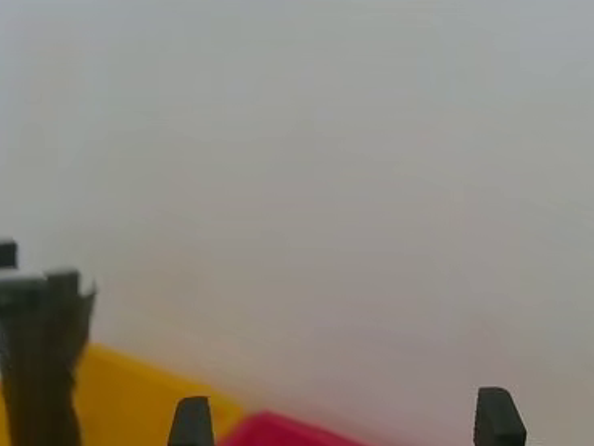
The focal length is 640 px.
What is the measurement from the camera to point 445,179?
0.393m

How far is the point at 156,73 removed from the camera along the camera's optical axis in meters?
0.479

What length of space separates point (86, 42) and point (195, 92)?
102 millimetres

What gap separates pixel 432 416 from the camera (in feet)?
1.445

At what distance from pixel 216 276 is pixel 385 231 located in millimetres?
155

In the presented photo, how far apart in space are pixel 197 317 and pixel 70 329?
0.158 metres

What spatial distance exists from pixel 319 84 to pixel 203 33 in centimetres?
9.4

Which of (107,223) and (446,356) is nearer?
(446,356)

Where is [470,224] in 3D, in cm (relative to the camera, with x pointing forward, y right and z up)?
(39.1, 10.8, -0.1)

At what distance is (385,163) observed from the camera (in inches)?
16.23

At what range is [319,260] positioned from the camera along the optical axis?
46.3cm

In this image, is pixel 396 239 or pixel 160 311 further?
pixel 160 311

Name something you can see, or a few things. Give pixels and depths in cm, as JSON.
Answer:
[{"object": "bag", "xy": [45, 398], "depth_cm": 38.7}]

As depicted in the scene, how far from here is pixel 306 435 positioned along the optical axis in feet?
1.389

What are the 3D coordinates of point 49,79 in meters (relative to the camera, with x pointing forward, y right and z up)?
(0.529, -0.202, 0.116)

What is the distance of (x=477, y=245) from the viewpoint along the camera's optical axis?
15.46 inches

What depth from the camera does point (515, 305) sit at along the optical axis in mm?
388

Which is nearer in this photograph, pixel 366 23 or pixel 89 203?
pixel 366 23
